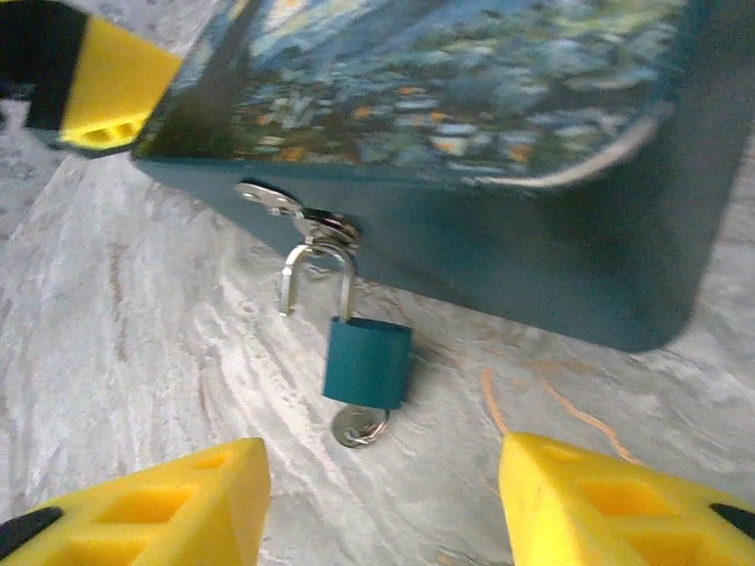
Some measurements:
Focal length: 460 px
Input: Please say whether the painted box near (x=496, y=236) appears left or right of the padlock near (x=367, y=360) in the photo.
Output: Right.
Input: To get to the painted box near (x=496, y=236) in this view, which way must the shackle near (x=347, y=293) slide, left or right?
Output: Right.
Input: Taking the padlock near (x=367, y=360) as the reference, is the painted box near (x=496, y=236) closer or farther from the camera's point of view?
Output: Closer.
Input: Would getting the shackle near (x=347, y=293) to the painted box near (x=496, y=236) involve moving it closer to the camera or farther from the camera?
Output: Closer.
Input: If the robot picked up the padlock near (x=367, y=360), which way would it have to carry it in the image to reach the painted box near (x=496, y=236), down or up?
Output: Up.
